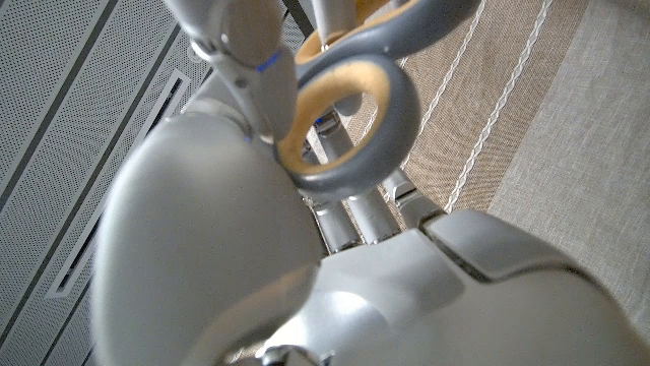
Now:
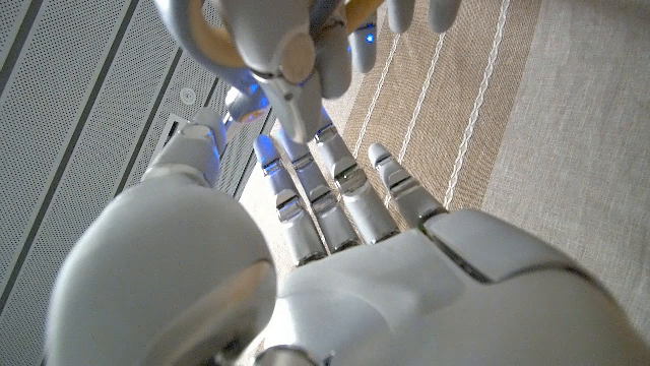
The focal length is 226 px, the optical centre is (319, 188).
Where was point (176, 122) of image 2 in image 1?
[180, 79]
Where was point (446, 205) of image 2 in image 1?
[449, 206]
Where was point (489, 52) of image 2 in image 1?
[521, 51]
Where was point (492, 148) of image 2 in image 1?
[507, 153]
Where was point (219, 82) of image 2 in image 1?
hidden
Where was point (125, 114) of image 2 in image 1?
[127, 61]
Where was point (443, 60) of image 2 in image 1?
[470, 53]
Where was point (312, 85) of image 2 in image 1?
moved
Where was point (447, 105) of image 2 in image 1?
[467, 101]
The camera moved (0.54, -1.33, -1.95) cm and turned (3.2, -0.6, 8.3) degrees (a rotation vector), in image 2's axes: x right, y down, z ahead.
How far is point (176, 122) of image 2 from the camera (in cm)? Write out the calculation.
Same point in image 1: (180, 79)
Lens distortion: small, but non-square pixels can throw off triangulation
Depth by eye ≈ 112.6 cm
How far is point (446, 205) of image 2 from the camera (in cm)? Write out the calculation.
Same point in image 1: (449, 206)
Lens distortion: small
With the camera's turn undone = (449, 206) rotated by (-3.2, 0.6, -8.3) degrees = (455, 200)
Disparity in x = 455 - 446 = 9 px, too small to triangulate
Depth by eye ≈ 43.1 cm
